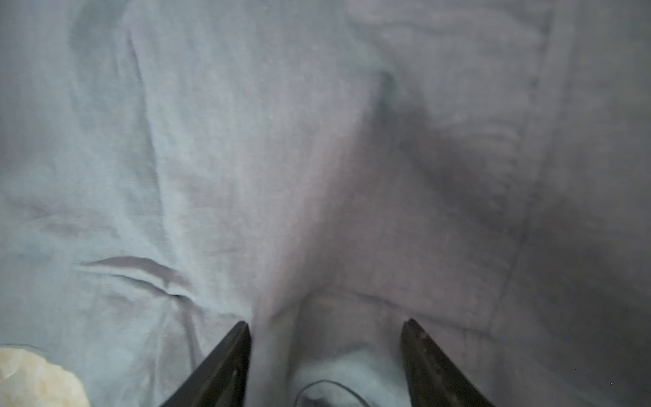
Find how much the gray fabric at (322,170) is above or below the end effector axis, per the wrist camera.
The gray fabric is 52 millimeters up.

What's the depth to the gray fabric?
111 millimeters from the camera.

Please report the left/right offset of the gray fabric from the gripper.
1 millimeter to the right or so.

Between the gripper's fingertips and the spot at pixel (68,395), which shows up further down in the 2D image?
The spot at pixel (68,395) is further down in the 2D image.

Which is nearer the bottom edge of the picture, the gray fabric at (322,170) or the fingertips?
The fingertips are nearer the bottom of the picture than the gray fabric at (322,170).

